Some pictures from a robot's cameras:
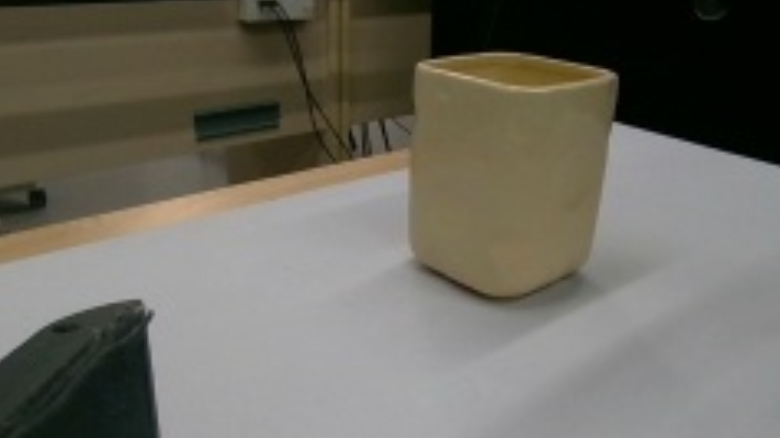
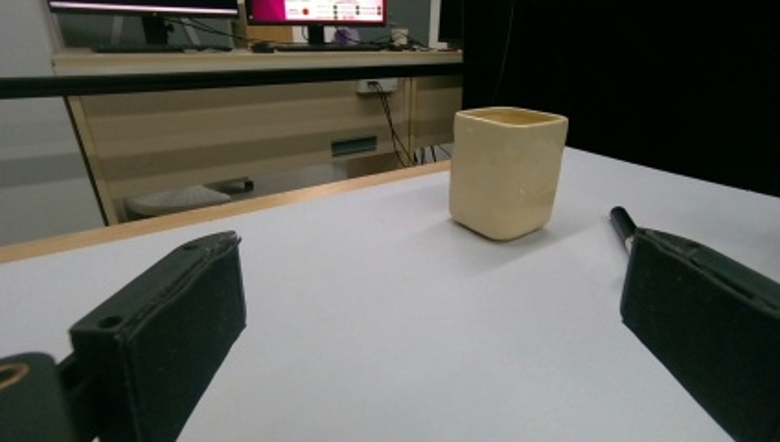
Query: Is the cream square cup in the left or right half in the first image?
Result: right
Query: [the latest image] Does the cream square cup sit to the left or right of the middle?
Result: right
